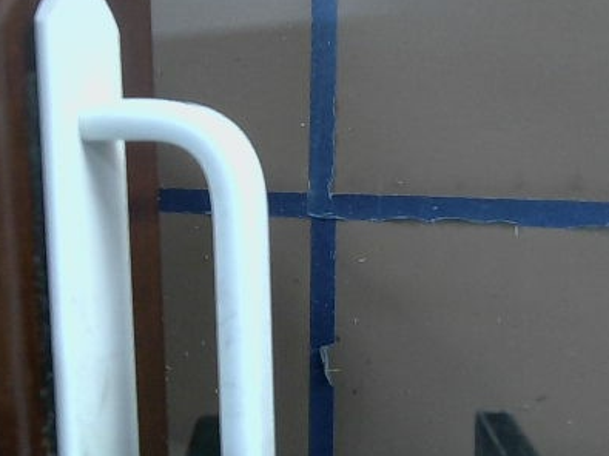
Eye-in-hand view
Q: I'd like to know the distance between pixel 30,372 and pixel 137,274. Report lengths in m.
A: 0.042 m.
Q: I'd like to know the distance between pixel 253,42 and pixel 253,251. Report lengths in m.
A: 0.159 m.
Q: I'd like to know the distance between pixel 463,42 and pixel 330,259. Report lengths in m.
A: 0.094 m.
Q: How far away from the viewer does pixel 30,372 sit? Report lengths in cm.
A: 12.4 cm.
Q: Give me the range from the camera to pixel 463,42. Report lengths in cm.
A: 25.3 cm.
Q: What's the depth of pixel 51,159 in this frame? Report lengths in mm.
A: 123 mm.
